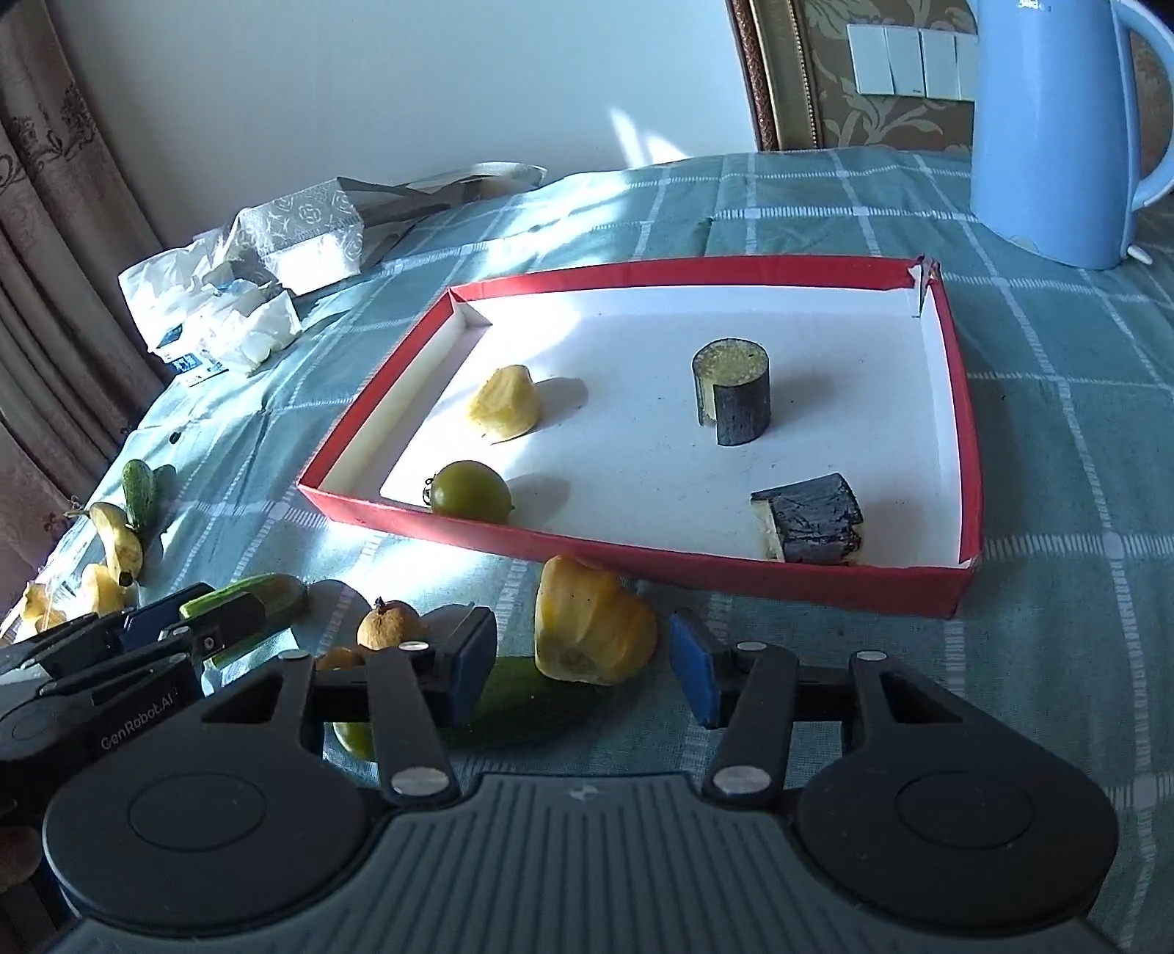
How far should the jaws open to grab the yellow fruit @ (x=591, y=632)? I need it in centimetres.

The yellow fruit @ (x=591, y=632): about 4.2 centimetres.

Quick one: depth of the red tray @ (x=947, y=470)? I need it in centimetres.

Depth: 19.3 centimetres.

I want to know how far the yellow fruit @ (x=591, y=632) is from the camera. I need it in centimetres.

16.7 centimetres, roughly.

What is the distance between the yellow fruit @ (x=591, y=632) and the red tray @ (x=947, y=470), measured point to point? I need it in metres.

About 0.161 metres, straight-line.

